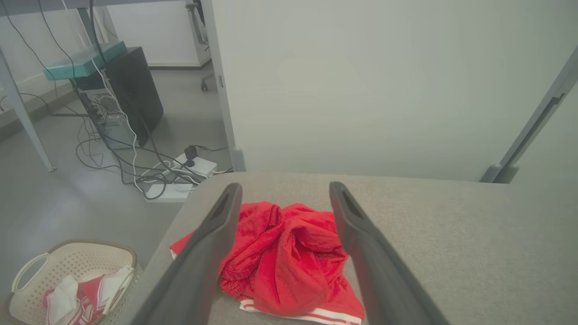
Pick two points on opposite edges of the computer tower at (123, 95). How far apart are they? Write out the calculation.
Real span ≈ 47.2 cm
Endpoints: (106, 65), (147, 138)
Span in the image = √((147 - 106)² + (138 - 65)²) = 84 px
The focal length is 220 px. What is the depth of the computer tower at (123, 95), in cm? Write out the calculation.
Distance = focal length × real span / span in the image = 220 × 47.2 / 84 = 123.6 cm
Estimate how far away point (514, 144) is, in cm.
72.1
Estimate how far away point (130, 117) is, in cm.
124.0
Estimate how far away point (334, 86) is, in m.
0.671
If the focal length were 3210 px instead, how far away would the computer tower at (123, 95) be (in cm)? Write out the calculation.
Distance = focal length × real span / span in the image = 3210 × 47.2 / 84 = 1803.7 cm
